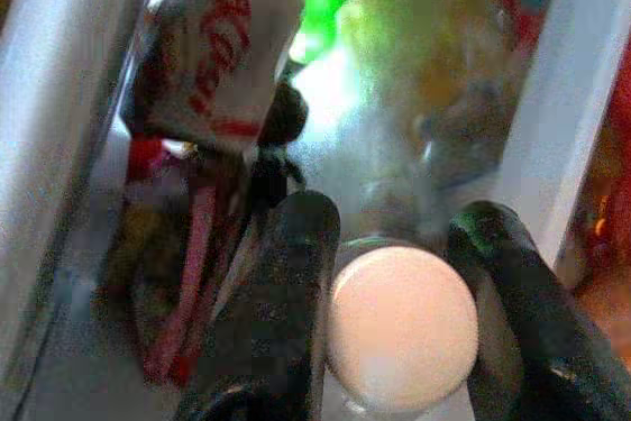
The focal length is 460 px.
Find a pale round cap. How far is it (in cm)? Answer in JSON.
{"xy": [402, 310], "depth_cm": 7.5}
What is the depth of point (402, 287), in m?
0.075
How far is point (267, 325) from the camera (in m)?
0.060
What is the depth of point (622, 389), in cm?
5.7
